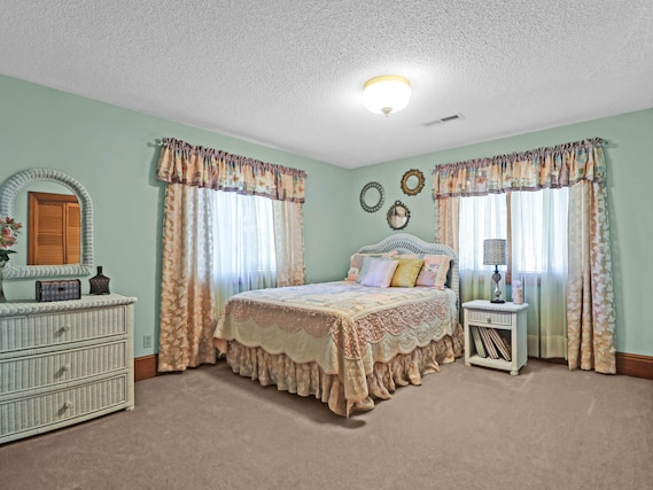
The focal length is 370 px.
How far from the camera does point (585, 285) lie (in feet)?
11.2

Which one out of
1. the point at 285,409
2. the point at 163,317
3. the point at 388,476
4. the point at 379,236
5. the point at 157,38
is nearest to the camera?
the point at 388,476

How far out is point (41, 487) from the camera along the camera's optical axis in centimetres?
188

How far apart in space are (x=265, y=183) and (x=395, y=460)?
10.5ft

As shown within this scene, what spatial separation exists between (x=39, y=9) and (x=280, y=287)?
3073 mm

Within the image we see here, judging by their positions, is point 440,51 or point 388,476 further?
point 440,51

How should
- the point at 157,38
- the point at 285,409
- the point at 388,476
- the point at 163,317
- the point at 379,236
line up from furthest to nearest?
1. the point at 379,236
2. the point at 163,317
3. the point at 285,409
4. the point at 157,38
5. the point at 388,476

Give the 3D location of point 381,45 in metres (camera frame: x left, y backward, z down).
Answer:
(-0.34, -2.24, -1.21)

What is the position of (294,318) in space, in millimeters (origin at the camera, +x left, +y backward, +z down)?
(254, -2957, 585)

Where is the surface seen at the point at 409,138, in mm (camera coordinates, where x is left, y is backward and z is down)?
(-925, -4104, -1193)

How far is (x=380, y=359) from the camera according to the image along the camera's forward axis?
286cm

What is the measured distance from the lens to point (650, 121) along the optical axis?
3.19 meters

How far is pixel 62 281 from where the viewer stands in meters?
2.63

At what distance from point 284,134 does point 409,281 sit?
2.10 m

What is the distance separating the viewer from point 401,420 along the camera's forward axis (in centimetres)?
248

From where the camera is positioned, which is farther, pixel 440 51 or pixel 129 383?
pixel 129 383

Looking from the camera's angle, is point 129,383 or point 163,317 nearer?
point 129,383

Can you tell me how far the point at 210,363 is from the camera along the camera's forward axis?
12.3ft

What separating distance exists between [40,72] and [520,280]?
14.9 feet

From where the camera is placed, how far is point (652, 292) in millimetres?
3177

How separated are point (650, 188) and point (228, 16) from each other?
3664mm

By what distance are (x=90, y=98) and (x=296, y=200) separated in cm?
232

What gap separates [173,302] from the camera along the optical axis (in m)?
3.54
